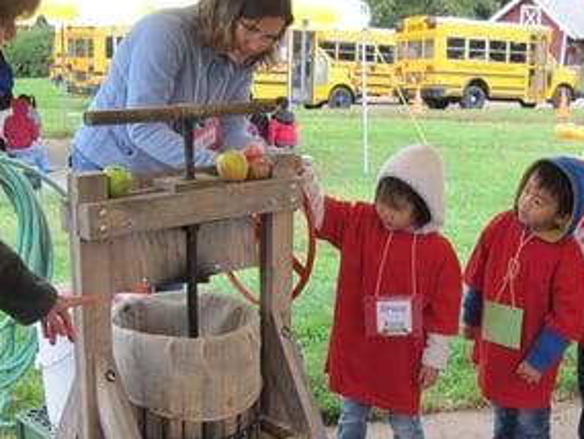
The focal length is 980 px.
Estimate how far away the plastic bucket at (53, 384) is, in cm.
317.2
